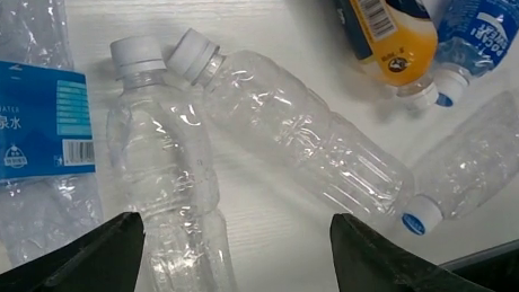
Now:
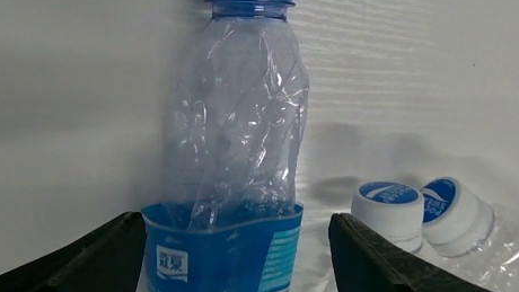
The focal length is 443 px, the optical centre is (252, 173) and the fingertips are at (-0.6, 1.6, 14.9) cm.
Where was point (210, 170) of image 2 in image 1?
out of view
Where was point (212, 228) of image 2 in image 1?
out of view
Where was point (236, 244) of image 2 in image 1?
[20, 75]
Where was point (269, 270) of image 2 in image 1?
[63, 114]
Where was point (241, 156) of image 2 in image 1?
[19, 29]
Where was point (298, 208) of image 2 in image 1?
[79, 72]
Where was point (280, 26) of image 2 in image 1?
out of view
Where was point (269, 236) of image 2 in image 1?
[52, 81]
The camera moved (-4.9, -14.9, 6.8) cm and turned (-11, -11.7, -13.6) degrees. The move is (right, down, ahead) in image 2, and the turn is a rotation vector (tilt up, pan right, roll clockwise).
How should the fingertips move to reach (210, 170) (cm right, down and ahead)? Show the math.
Same point in image 1: out of view, so can't triangulate
Depth ≈ 19.4 cm
Right of the camera = (x - centre x) · depth / focal length = (210 - 252) · 19.4 / 443 = -1.8 cm
Down from the camera = (y - centre y) · depth / focal length = (170 - 173) · 19.4 / 443 = -0.1 cm
Offset = (right, down, depth) - fingertips = (-1.8, -0.1, 19.4) - (-0.6, 1.6, 14.9) = (-1.2, -1.7, 4.5) cm
Between the fingers? no
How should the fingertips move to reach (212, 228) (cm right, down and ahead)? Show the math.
Same point in image 1: out of view, so can't triangulate
Depth ≈ 16.6 cm
Right of the camera = (x - centre x) · depth / focal length = (212 - 252) · 16.6 / 443 = -1.5 cm
Down from the camera = (y - centre y) · depth / focal length = (228 - 173) · 16.6 / 443 = 2.1 cm
Offset = (right, down, depth) - fingertips = (-1.5, 2.1, 16.6) - (-0.6, 1.6, 14.9) = (-0.9, 0.5, 1.7) cm
Between the fingers? maybe
